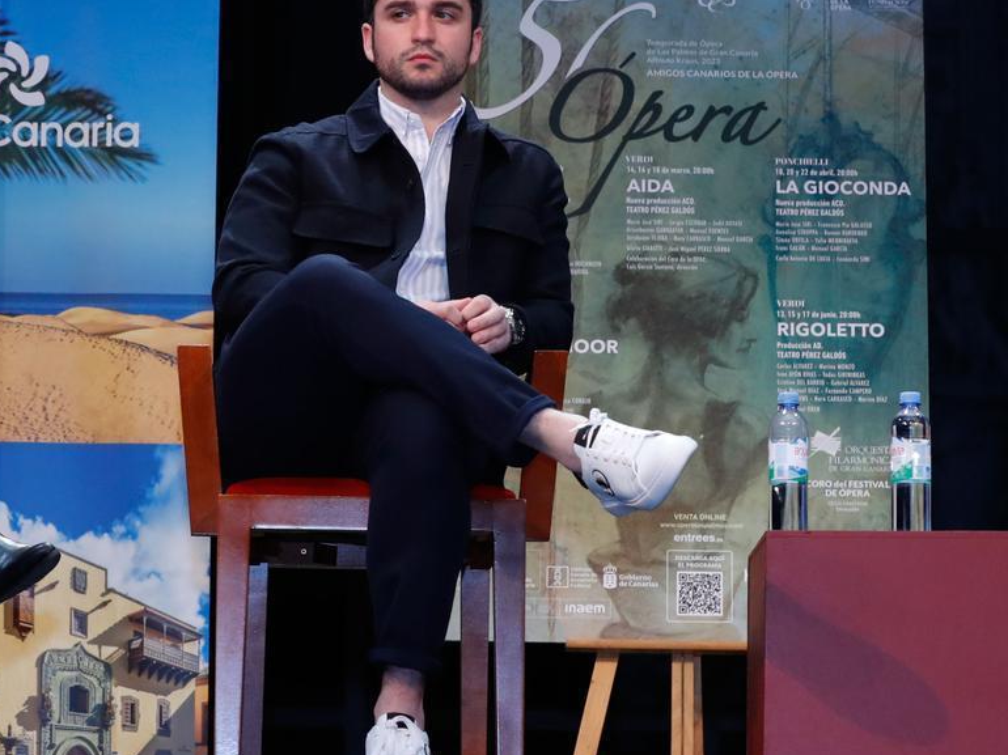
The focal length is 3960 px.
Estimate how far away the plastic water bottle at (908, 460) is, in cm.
587.1
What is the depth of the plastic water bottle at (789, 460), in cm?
632.8
